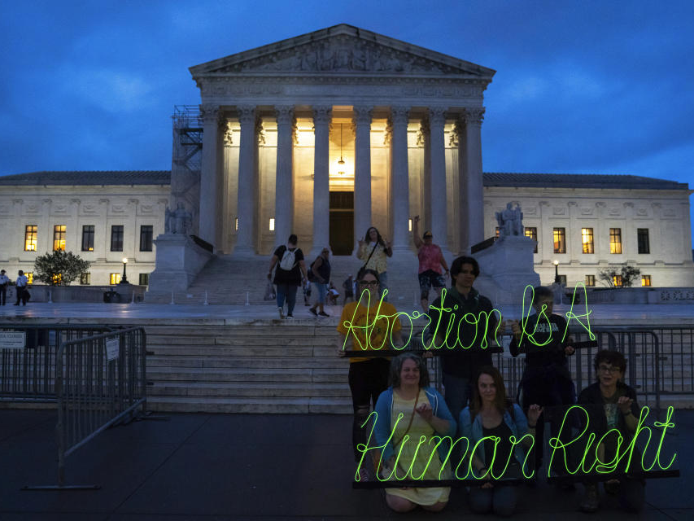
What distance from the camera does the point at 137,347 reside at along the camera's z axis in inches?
303

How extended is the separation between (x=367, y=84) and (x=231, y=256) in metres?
14.1

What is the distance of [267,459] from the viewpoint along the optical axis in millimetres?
5589

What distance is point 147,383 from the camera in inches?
313

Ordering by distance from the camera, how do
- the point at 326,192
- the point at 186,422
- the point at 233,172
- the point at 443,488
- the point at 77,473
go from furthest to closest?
the point at 233,172 > the point at 326,192 > the point at 186,422 > the point at 77,473 > the point at 443,488

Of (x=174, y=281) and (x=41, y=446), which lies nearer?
(x=41, y=446)

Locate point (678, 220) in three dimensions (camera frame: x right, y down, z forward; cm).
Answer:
(3265, -398, 5509)

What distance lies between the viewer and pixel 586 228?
54.4m

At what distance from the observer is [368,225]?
3445 centimetres

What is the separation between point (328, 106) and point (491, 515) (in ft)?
110

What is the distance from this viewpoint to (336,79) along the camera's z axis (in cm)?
3577

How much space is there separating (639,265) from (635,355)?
174 ft

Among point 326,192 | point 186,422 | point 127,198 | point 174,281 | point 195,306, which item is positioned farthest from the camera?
point 127,198

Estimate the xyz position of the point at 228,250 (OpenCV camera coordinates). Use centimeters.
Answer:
(-863, -74, 4016)

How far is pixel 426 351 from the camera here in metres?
4.97

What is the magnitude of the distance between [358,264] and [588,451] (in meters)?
27.0

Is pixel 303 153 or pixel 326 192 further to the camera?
pixel 303 153

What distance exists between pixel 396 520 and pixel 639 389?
5.77 meters

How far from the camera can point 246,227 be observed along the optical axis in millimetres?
34837

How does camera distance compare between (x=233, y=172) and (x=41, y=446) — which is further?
(x=233, y=172)

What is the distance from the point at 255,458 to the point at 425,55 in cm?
3456

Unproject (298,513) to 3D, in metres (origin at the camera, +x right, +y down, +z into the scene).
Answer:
(-0.37, 1.94, 4.26)

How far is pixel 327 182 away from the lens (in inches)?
1392
